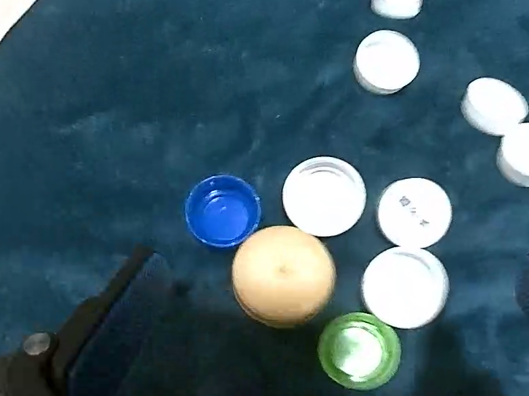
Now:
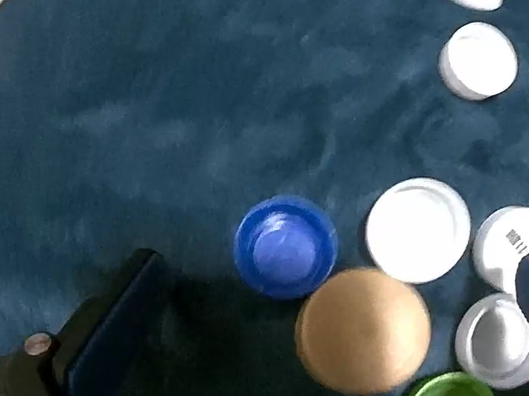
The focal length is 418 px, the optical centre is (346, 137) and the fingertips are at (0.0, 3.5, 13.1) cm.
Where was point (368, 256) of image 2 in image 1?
[285, 217]
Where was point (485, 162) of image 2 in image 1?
[389, 143]
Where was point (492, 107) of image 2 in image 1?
[399, 99]
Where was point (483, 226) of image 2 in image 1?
[382, 194]
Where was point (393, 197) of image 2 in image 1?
[302, 172]
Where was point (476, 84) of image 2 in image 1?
[380, 82]
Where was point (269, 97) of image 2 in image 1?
[215, 102]
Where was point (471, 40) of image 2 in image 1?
[380, 45]
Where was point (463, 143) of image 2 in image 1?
[370, 128]
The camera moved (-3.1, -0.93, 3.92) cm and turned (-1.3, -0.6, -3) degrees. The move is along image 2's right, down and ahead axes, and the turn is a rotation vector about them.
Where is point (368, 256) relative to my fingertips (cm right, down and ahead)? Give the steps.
Same point in image 1: (285, 217)
Lens distortion: small
Corrected for the turn = (285, 217) rotated by (1.3, 0.6, 3) degrees = (286, 204)
Parallax in x = 286 − 368 = -82 px
Pixels from centre = 286 − 346 = -60 px
Depth = (focal length × move right − pixels from centre × move ahead) / parallax = (418 × (-3.1) − (-60) × 3.92) / (-82) = (-1295.8 − (-235.2)) / (-82) = -1060.6 / (-82) = 12.9 cm
Right of the camera = (x − centre x) × depth / focal length = (368 − 346) × 12.9 / 418 = 0.7 cm
Down from the camera = (y − centre y) × depth / focal length = (256 − 137) × 12.9 / 418 = 3.7 cm
From the fingertips = (right, down, depth) − fingertips = (0.7, 3.7, 12.9) − (0.0, 3.5, 13.1) = (0.7, 0.2, -0.2) cm
Would the fingertips close on that exact spot? yes
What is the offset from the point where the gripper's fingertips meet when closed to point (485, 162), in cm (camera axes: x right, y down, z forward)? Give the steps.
Same point in image 1: (389, 143)
Lens distortion: small
Corrected for the turn = (389, 143) rotated by (1.3, 0.6, 3) degrees = (393, 136)
Parallax in x = 393 − 485 = -92 px
Pixels from centre = 393 − 346 = 47 px
Depth = (focal length × move right − pixels from centre × move ahead) / parallax = (418 × (-3.1) − 47 × 3.92) / (-92) = (-1295.8 − 184.24) / (-92) = -1480.04 / (-92) = 16.1 cm
Right of the camera ≈ 5.6 cm
Down from the camera ≈ 1.0 cm
From the fingertips = (right, down, depth) − fingertips = (5.6, 1.0, 16.1) − (0.0, 3.5, 13.1) = (5.6, -2.5, 3.0) cm
Would the fingertips close on that exact spot? no
